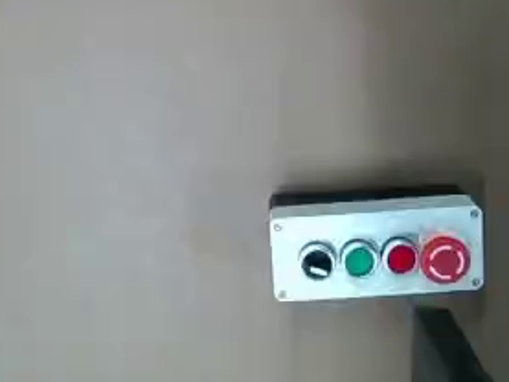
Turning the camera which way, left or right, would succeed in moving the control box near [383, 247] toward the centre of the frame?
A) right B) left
A
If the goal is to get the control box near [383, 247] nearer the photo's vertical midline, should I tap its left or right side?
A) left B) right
B
